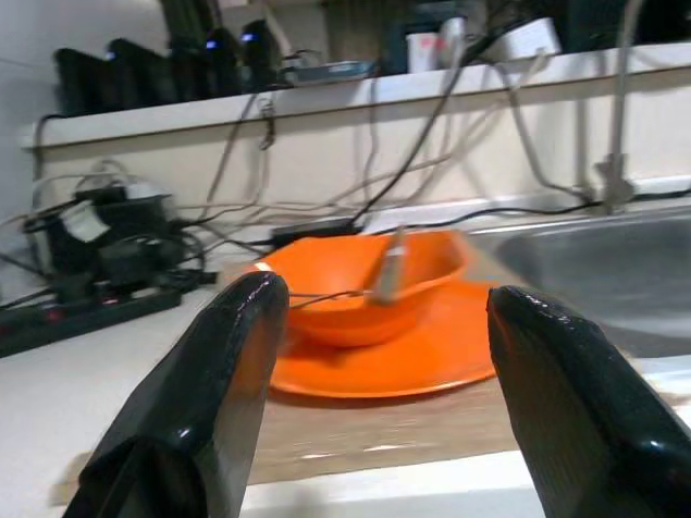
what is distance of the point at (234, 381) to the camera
0.067 metres
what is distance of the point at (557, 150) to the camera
0.679 metres
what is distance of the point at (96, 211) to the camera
0.590 metres
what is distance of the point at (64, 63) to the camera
0.700 metres
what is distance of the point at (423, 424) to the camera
0.238 metres
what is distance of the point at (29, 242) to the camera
0.623 metres
